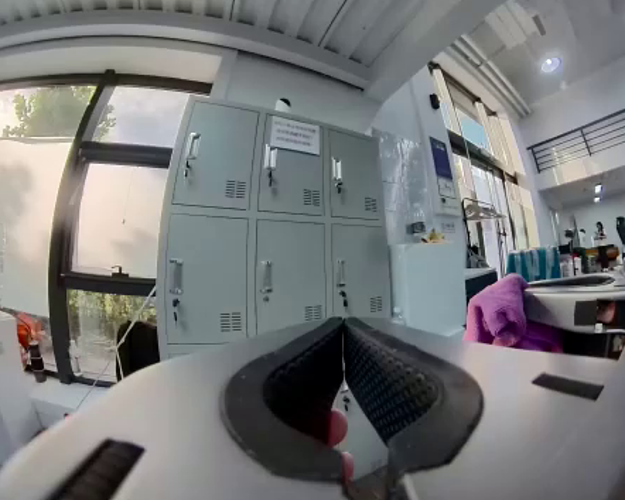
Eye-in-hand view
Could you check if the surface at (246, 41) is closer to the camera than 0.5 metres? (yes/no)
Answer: no
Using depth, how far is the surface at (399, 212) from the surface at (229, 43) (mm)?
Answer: About 1584 millimetres.
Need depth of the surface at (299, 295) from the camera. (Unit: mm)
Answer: About 774 millimetres.
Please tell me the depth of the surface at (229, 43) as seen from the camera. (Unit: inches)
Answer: Its depth is about 39.7 inches.
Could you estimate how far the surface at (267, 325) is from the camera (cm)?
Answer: That's 72.9 centimetres.
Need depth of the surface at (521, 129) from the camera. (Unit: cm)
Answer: That's 356.9 centimetres.
